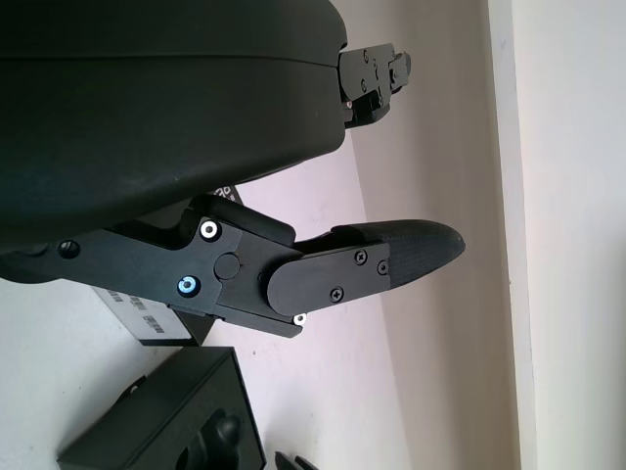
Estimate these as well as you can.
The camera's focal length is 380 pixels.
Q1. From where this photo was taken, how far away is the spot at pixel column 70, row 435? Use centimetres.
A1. The depth is 15.7 centimetres.

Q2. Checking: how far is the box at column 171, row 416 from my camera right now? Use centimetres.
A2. The depth is 15.8 centimetres.

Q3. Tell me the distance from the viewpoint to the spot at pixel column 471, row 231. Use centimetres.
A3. Looks like 54.0 centimetres.

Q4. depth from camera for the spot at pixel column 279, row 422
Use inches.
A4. Approximately 12.4 inches.

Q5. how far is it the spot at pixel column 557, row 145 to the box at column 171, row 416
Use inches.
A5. Around 20.8 inches.

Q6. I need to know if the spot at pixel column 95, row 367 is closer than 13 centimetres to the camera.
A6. No

